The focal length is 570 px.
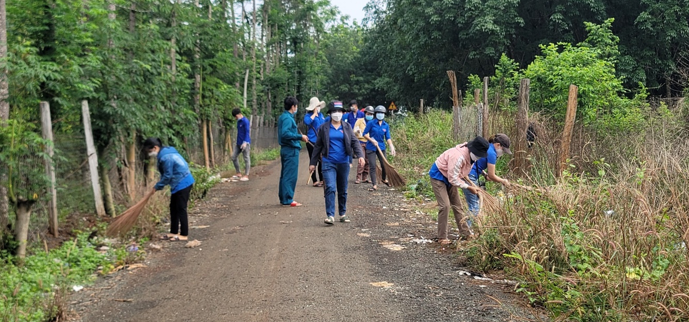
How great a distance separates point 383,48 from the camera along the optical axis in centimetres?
4105

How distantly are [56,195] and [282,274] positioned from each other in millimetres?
4187

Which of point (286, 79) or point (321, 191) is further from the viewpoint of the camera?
point (286, 79)

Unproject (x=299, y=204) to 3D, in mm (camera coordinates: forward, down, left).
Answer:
(10363, 801, 825)

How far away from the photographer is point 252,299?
5.21 metres

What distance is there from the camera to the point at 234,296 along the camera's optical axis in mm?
5323

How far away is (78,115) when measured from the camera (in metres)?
8.90

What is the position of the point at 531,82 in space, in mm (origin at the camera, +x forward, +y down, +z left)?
(11398, -1566, -3746)

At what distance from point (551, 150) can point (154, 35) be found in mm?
7107

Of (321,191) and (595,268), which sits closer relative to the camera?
(595,268)

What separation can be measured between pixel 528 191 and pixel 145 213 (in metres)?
5.54

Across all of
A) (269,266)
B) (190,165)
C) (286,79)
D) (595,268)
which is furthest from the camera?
(286,79)

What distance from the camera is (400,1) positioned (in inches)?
1277

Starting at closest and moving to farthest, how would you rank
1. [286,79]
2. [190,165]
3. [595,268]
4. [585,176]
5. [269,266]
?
1. [595,268]
2. [269,266]
3. [585,176]
4. [190,165]
5. [286,79]

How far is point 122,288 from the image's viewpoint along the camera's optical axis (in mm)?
5978

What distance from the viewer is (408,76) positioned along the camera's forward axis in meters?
36.4

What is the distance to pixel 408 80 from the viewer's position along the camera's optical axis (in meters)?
36.8

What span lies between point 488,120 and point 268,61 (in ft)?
85.5

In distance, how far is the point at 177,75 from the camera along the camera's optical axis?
11.9 metres

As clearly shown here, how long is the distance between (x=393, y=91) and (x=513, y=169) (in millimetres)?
29794

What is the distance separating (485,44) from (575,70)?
16548 mm

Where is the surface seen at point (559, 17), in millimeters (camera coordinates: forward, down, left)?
(24384, -6131, -9236)
